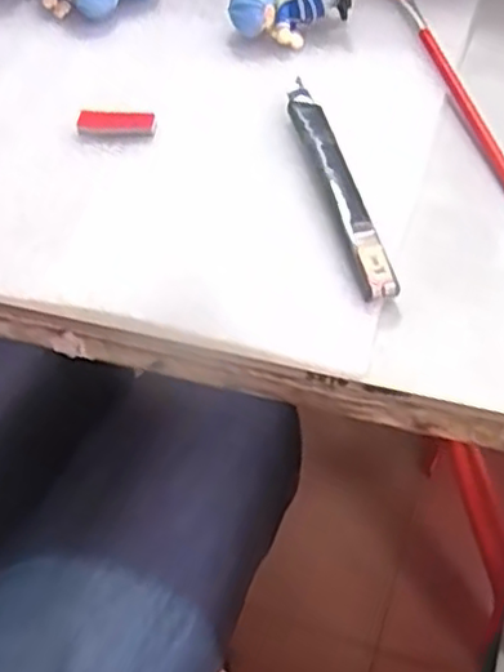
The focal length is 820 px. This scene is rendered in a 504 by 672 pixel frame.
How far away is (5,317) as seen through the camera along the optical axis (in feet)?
1.175

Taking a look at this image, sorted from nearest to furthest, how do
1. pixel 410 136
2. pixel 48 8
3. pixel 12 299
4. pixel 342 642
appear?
pixel 12 299 → pixel 410 136 → pixel 48 8 → pixel 342 642

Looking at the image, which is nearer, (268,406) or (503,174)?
(503,174)

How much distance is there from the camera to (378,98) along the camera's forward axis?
0.407 m

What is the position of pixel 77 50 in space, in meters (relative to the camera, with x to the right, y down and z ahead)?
(-0.093, -0.154, 0.453)

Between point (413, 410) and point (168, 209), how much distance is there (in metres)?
0.147

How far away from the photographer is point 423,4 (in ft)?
1.427

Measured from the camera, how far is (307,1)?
42.5 centimetres

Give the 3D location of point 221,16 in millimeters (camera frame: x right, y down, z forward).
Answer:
(-17, -176, 456)

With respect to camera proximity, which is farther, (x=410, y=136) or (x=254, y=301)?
(x=410, y=136)

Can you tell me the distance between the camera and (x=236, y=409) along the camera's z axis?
472mm

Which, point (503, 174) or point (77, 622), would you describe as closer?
point (503, 174)

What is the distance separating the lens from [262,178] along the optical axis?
1.271 ft

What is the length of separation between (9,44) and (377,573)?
78.6cm

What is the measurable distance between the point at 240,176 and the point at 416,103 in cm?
9.6

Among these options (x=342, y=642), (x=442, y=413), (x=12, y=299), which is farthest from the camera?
(x=342, y=642)

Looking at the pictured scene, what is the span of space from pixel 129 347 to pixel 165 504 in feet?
0.470

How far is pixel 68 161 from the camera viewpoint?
0.393 m

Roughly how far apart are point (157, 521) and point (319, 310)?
0.188 metres

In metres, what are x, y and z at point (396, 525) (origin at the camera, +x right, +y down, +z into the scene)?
(0.188, 0.247, 1.064)

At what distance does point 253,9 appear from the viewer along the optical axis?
0.419 m

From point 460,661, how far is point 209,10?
79.0 cm

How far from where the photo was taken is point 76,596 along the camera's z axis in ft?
1.404
